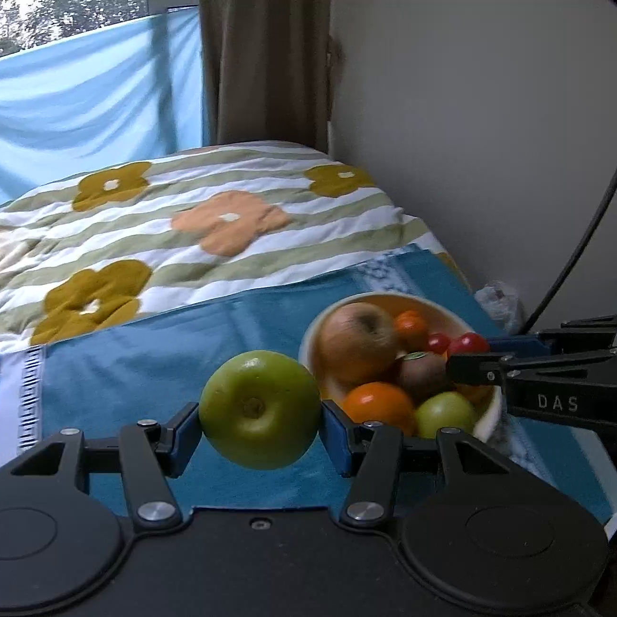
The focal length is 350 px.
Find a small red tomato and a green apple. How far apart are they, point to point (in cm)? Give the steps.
Small red tomato: at (439, 341), depth ≈ 33.1 cm
Green apple: at (260, 403), depth ≈ 13.3 cm
Offset across the image ≈ 18.5 cm
Depth offset = 33.1 − 13.3 = 19.8 cm
Distance = √(offset across the image² + depth offset²) = √(18.5² + 19.8²) = 27.1 cm
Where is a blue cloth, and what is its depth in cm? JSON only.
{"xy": [113, 95], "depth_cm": 114.4}
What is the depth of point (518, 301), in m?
0.78
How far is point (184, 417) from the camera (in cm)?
12.6
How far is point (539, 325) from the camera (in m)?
0.73
